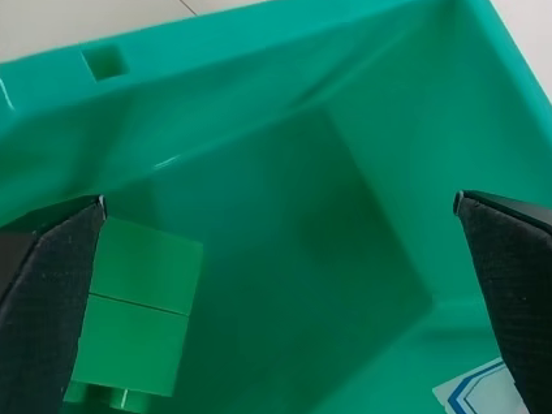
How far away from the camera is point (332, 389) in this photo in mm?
193

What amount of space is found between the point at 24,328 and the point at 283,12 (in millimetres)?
87

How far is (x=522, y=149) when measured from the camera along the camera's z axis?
165mm

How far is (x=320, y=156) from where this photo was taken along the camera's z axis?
21.3cm

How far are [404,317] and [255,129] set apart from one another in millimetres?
96

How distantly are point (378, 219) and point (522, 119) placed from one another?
74 millimetres

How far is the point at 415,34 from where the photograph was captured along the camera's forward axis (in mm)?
170

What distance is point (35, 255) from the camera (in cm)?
6.9

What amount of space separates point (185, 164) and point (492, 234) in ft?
0.39

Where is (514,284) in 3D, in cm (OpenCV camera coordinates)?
(3.8, 1.2, 8.4)

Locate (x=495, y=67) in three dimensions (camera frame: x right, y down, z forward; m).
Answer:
(0.069, -0.044, 0.160)

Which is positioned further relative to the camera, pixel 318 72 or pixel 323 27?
pixel 318 72

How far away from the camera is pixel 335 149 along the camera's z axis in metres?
0.22

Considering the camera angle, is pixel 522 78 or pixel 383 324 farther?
pixel 383 324

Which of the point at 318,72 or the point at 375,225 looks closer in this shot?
the point at 318,72

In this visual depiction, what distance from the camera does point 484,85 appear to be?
0.17m

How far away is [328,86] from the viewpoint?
19.5 centimetres
